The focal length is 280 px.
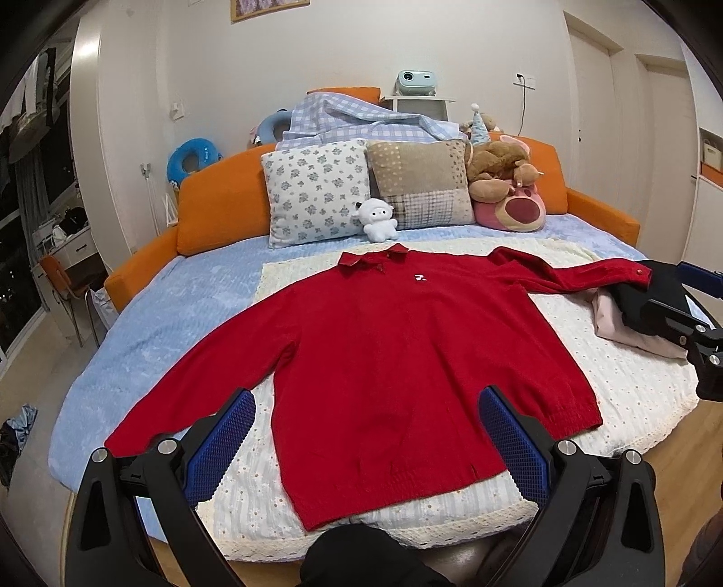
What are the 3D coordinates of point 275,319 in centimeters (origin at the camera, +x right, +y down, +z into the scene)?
(-20.5, 2.0, 62.3)

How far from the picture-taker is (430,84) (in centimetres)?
98.3

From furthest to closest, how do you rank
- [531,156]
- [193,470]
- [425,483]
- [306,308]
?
[531,156]
[306,308]
[425,483]
[193,470]

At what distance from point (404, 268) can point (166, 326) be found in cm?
69.1

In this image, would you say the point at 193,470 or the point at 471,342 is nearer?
the point at 193,470

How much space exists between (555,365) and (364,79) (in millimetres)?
1456

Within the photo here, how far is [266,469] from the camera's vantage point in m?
0.334

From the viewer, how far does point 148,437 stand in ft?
1.167

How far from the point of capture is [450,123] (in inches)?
41.32

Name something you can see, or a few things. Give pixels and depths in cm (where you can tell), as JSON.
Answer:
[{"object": "orange headboard", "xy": [217, 212], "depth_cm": 102.7}, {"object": "large red collared sweater", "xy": [384, 343], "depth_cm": 50.2}, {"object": "cream blanket", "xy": [633, 361]}]

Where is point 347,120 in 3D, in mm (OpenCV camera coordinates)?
(-76, -850, 1031)

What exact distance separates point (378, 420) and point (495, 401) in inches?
12.19

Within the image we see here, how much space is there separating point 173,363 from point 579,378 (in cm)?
83.7

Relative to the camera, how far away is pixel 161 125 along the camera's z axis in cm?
96.8

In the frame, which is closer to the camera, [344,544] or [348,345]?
[344,544]

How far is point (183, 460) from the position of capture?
6.3cm

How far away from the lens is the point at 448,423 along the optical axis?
0.357 m

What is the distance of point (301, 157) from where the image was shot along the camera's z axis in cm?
91.2
